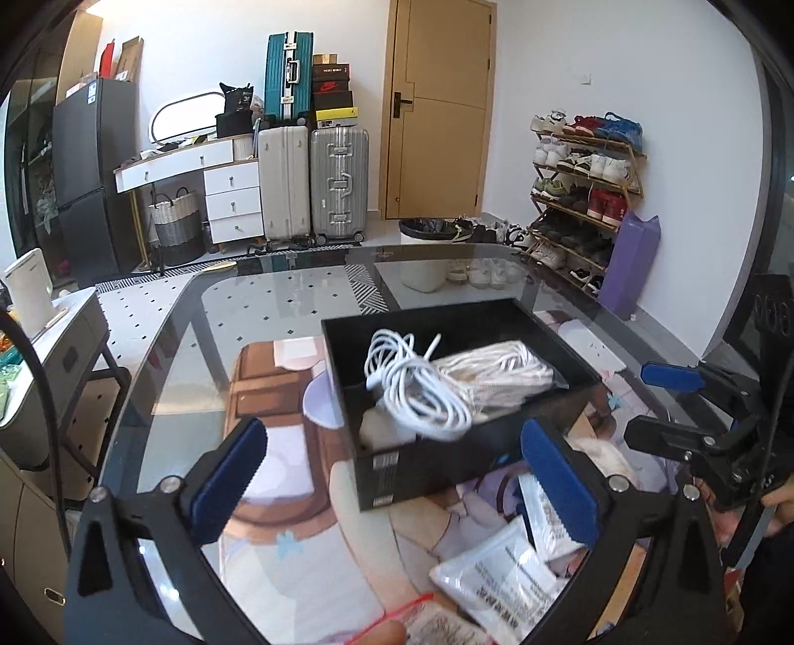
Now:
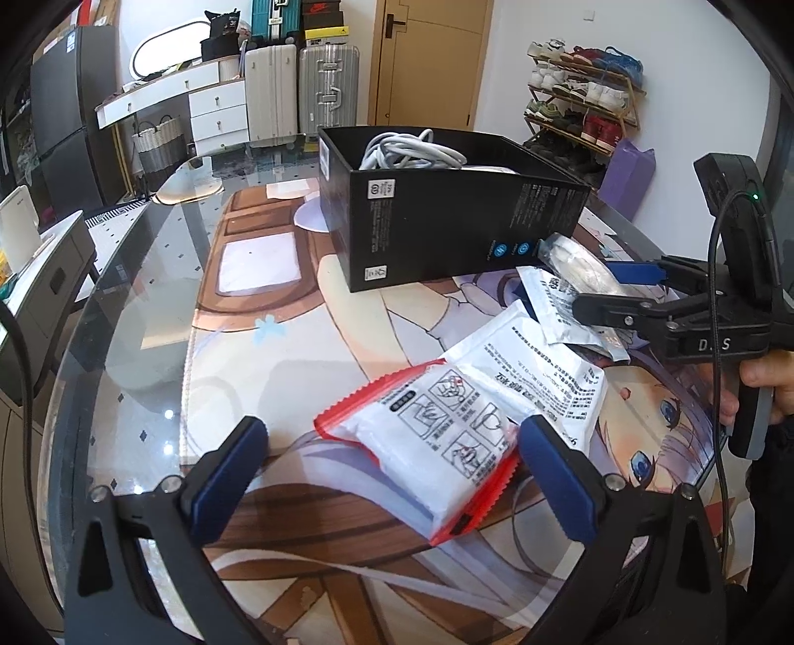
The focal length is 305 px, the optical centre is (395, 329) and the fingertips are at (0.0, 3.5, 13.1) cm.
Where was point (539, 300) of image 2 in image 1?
[536, 519]
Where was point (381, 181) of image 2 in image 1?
[385, 455]
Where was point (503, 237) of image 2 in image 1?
[506, 447]
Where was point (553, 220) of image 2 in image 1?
[557, 418]
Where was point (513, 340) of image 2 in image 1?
[503, 558]
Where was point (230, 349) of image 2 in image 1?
[256, 562]
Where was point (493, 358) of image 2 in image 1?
[479, 574]
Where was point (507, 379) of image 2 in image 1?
[486, 592]
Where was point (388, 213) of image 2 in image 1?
[393, 469]
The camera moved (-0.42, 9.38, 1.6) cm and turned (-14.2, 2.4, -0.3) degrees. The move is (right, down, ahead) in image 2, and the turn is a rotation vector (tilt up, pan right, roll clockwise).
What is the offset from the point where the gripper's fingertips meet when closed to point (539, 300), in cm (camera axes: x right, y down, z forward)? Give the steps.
Match in image 1: (536, 519)
Lens distortion: too large to triangulate
Estimated depth ≈ 15.6 cm
Right of the camera ≈ 8.0 cm
Down from the camera ≈ -1.6 cm
From the fingertips = (right, down, depth) - fingertips = (8.0, -1.6, 15.6) - (0.0, 3.5, 13.1) = (8.0, -5.1, 2.5) cm
Between the fingers? no
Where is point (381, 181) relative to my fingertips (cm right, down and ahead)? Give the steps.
Match in image 1: (385, 455)
Lens distortion: too large to triangulate
Estimated depth ≈ 13.0 cm
Right of the camera ≈ -0.6 cm
Down from the camera ≈ -6.9 cm
From the fingertips = (right, down, depth) - fingertips = (-0.6, -6.9, 13.0) - (0.0, 3.5, 13.1) = (-0.6, -10.4, -0.1) cm
Between the fingers? no
